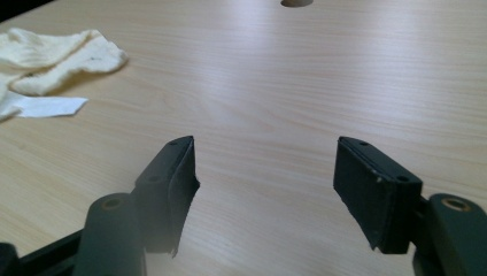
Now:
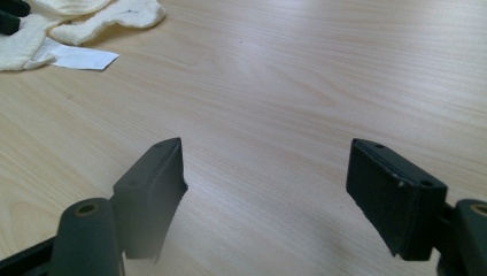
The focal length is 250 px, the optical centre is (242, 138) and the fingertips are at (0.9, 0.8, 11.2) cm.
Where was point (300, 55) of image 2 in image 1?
[252, 91]
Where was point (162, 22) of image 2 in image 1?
[125, 65]
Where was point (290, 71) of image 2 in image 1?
[243, 106]
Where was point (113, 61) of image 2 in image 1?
[83, 105]
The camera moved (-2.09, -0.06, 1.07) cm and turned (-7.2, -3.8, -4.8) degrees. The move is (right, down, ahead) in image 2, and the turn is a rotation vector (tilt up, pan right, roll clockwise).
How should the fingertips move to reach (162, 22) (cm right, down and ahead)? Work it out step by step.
In image 1: (125, 65)
Lens distortion: small
With the camera's turn undone = (125, 65) rotated by (7.2, 3.8, 4.8) degrees = (147, 23)
Parallax in x = 147 - 162 = -15 px
Pixels from centre = 147 - 242 = -95 px
Depth = (focal length * move right - pixels from centre * move ahead) / parallax = (250 * (-2.09) - (-95) * 1.07) / (-15) = (-522.5 - (-101.65)) / (-15) = -420.85 / (-15) = 28.1 cm
Right of the camera = (x - centre x) * depth / focal length = (162 - 242) * 28.1 / 250 = -9.0 cm
Down from the camera = (y - centre y) * depth / focal length = (22 - 138) * 28.1 / 250 = -13.0 cm
Offset = (right, down, depth) - fingertips = (-9.0, -13.0, 28.1) - (0.9, 0.8, 11.2) = (-9.9, -13.8, 16.9) cm
Between the fingers? no
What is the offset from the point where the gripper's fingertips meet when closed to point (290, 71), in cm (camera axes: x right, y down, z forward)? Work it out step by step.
In image 1: (243, 106)
Lens distortion: small
With the camera's turn undone = (243, 106) rotated by (7.2, 3.8, 4.8) degrees = (264, 74)
Parallax in x = 264 - 290 = -26 px
Pixels from centre = 264 - 242 = 22 px
Depth = (focal length * move right - pixels from centre * move ahead) / parallax = (250 * (-2.09) - 22 * 1.07) / (-26) = (-522.5 - 23.54) / (-26) = -546.04 / (-26) = 21.0 cm
Right of the camera = (x - centre x) * depth / focal length = (290 - 242) * 21.0 / 250 = 4.0 cm
Down from the camera = (y - centre y) * depth / focal length = (71 - 138) * 21.0 / 250 = -5.6 cm
Offset = (right, down, depth) - fingertips = (4.0, -5.6, 21.0) - (0.9, 0.8, 11.2) = (3.1, -6.4, 9.8) cm
Between the fingers? no
